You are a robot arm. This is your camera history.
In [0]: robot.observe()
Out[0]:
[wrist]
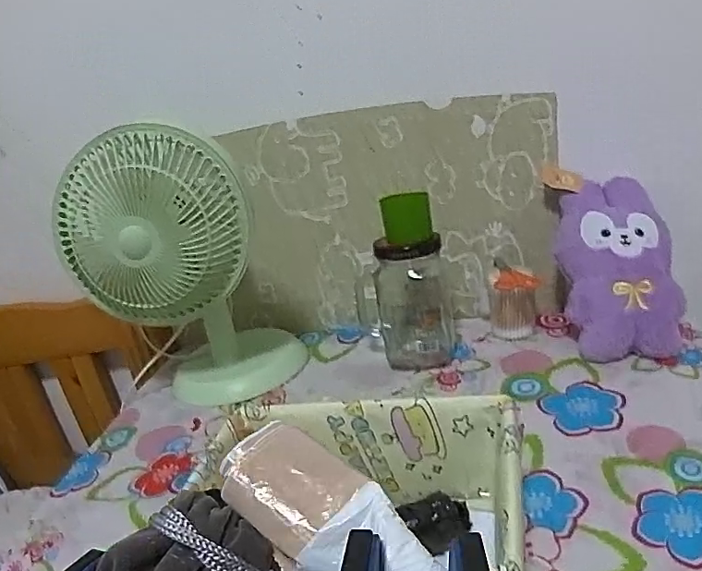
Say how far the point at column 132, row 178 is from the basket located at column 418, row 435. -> 35.5 cm
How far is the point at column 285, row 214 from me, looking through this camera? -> 74.1 cm
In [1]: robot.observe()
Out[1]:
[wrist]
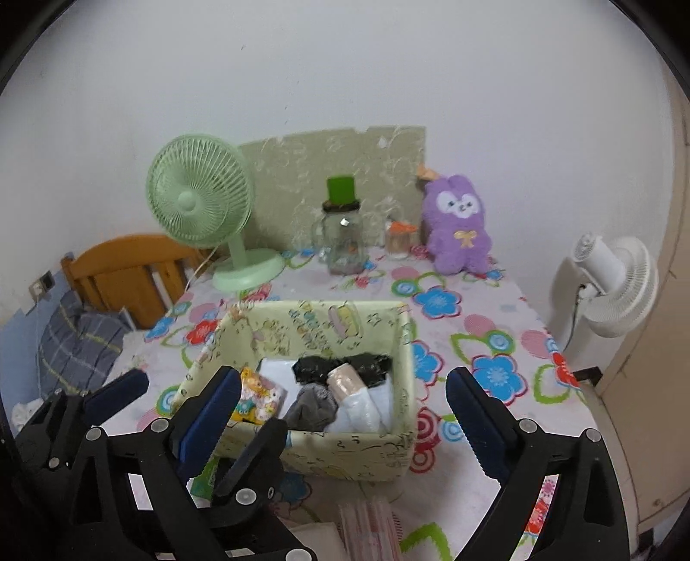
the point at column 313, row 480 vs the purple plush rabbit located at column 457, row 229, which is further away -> the purple plush rabbit located at column 457, row 229
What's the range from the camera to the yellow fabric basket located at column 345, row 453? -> 16.0 cm
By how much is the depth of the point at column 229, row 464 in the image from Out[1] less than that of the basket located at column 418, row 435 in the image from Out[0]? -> 16.6 cm
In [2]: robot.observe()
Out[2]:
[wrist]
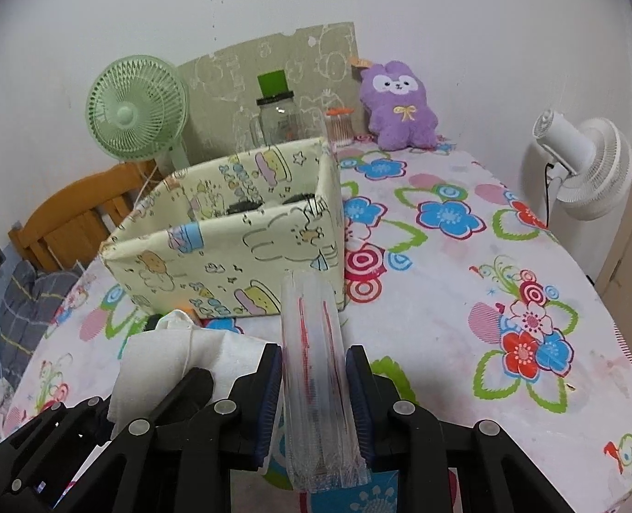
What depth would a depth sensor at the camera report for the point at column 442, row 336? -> 18.4 cm
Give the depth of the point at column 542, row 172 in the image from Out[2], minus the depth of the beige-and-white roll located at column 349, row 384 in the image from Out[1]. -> 38.0 cm
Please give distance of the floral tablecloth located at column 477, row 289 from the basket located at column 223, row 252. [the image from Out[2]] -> 20.1 cm
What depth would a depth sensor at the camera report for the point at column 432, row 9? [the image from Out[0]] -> 62.2 cm
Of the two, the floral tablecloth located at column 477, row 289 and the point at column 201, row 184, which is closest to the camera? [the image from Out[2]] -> the floral tablecloth located at column 477, row 289
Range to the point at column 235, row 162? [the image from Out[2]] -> 29.5 cm
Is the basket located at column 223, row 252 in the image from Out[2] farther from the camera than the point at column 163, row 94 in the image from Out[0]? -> no
